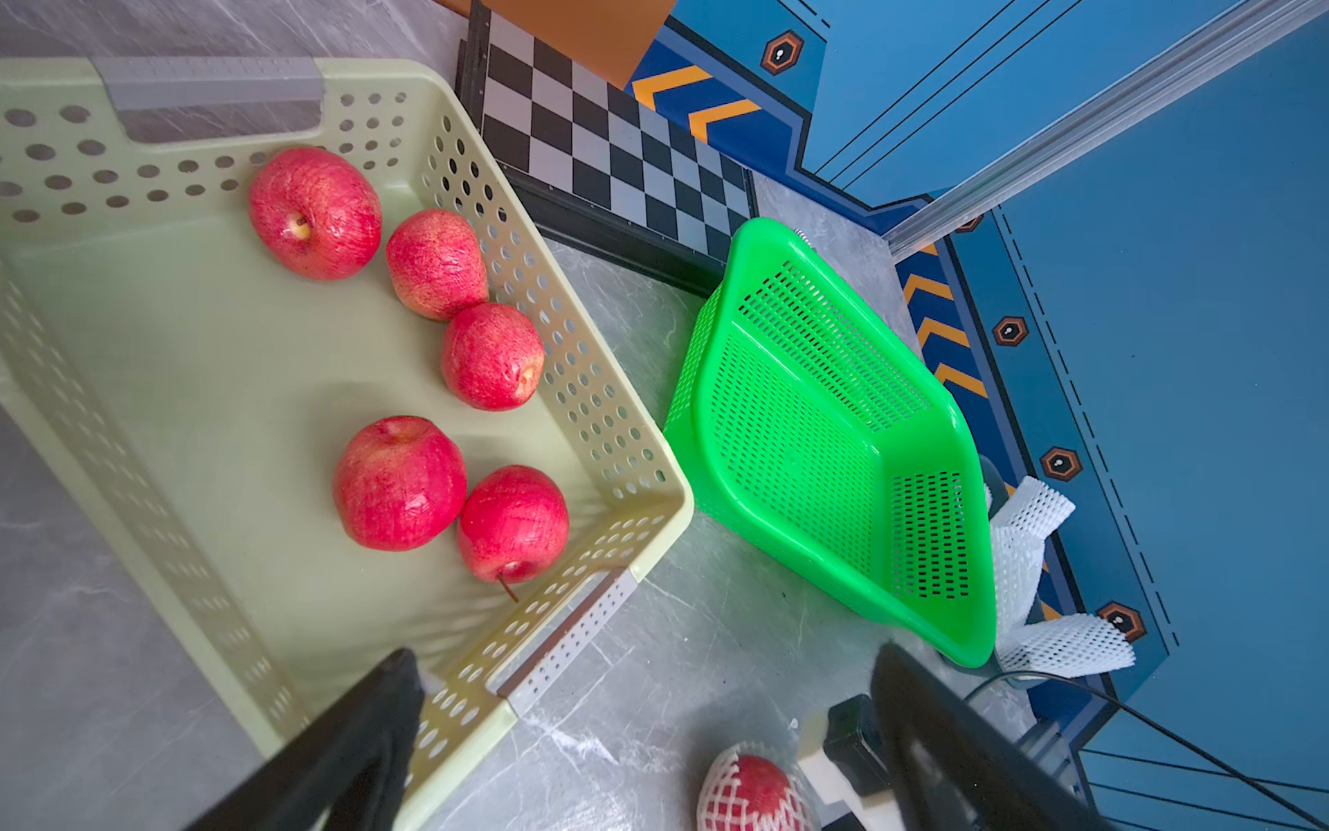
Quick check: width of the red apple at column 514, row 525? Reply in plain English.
57mm
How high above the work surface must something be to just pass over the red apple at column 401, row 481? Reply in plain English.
Its top is 62mm up.
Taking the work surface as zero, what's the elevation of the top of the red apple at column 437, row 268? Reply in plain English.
Its top is 64mm up.
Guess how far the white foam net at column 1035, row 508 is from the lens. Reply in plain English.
That's 554mm.
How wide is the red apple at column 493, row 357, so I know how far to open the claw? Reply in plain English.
The red apple at column 493, row 357: about 56mm.
